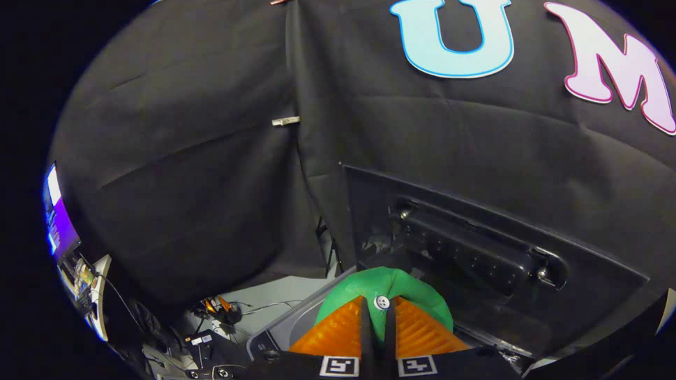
I'm trying to figure out if point <532, 114> or point <261, 48> is closer to the camera. Which?

Point <532, 114>.

Please report the distance between the lens and point <382, 100>. Give it in centimetres.

58.8 cm.

Find the distance between point <349, 335> and the camera. Give it in centimetres.

8.6 cm.

Work out how far point <357, 52> is from the camera's viewpoint. Give it in centimetres.

56.7 cm.

Which is farther out, point <501, 194> or point <499, 90>?

Point <501, 194>.

How far apart are point <349, 335> and point <357, 52> in real space, point to point? Give it in centimetres.

73.2 cm.

how far is it point <501, 194> to point <499, 90>
Give it in centimetres.

28.5 cm.

